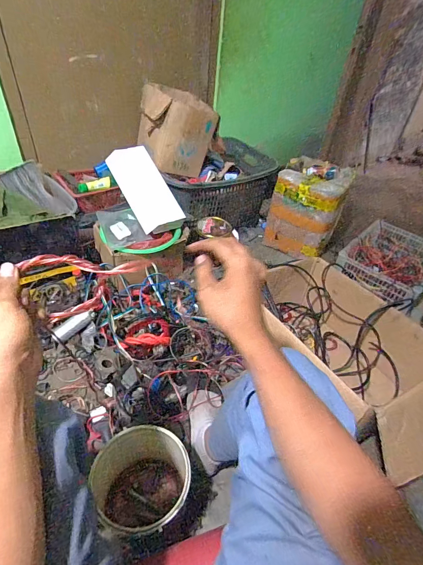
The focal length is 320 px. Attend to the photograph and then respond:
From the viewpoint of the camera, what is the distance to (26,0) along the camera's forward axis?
93.1 cm

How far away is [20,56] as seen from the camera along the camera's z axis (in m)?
0.999

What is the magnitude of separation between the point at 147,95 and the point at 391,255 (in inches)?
43.56

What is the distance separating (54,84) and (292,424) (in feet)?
4.228

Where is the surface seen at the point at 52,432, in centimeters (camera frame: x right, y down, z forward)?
(-17.0, 16.0, 34.4)

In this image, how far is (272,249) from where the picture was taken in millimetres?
1436

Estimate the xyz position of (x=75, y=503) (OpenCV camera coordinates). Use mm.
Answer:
(-142, 231, 336)

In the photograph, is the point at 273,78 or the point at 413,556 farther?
the point at 273,78

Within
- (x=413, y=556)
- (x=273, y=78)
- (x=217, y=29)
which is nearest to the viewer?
(x=413, y=556)

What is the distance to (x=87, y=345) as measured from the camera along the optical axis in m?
0.973

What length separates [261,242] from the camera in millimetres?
1459

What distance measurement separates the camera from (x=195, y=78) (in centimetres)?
129.9

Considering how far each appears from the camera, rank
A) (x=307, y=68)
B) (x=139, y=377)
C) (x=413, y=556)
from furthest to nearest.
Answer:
1. (x=307, y=68)
2. (x=139, y=377)
3. (x=413, y=556)

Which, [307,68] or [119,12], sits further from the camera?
[307,68]

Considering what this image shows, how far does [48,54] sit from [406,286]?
140.8 centimetres

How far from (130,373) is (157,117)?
848mm

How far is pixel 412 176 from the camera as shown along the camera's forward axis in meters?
2.123

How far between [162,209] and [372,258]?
79.9 cm

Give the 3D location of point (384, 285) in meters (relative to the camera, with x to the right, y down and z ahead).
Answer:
(0.605, 0.010, 1.128)

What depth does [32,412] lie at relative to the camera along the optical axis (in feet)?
1.059

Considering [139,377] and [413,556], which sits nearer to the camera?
[413,556]

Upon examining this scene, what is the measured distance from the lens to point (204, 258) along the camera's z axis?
40.8 cm

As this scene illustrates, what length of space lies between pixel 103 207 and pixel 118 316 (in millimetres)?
399
